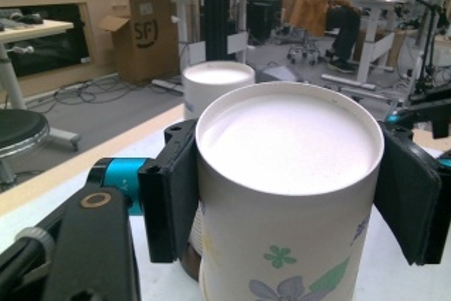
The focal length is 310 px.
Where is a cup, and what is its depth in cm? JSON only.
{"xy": [290, 182], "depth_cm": 8.2}
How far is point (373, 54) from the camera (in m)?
2.65
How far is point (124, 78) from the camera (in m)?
2.58
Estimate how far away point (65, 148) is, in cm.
164.9
